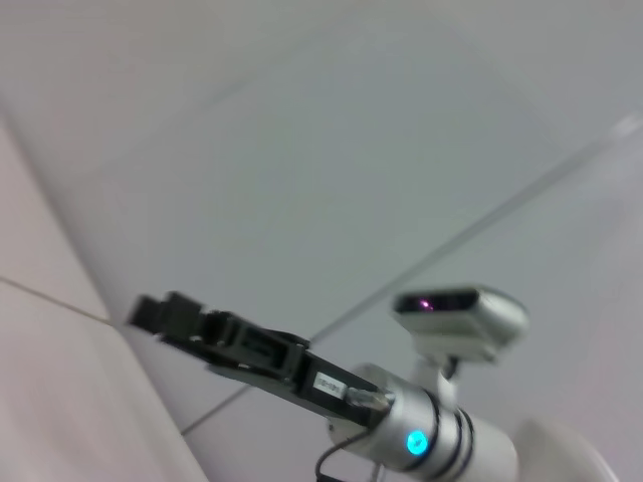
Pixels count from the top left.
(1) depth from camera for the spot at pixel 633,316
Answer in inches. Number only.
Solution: 30.7
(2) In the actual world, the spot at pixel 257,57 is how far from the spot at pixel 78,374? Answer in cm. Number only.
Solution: 51.5
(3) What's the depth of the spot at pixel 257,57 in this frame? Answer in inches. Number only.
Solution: 35.0
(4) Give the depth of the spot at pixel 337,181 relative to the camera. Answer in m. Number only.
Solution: 0.840
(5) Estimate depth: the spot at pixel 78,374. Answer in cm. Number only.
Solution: 58.9
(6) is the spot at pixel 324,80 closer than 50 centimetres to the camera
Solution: no
